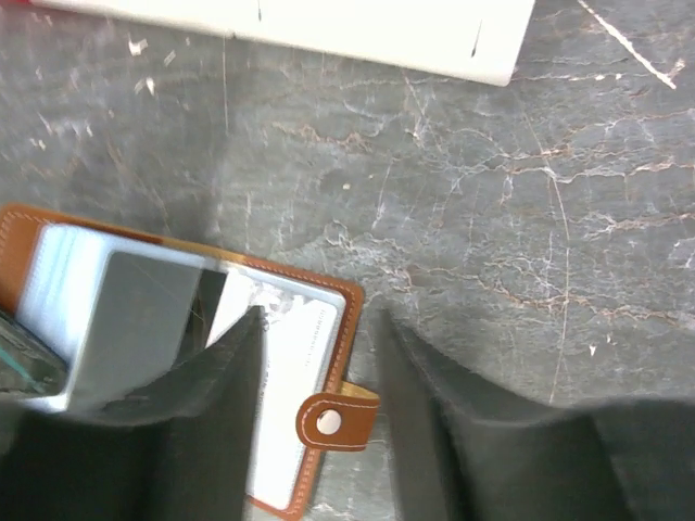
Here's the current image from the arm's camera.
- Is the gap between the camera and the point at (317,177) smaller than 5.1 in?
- no
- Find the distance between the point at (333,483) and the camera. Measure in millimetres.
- ~200 mm
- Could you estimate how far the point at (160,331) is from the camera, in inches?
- ~7.6 in
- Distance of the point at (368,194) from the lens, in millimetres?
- ~212 mm
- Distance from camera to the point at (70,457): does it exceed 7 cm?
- no
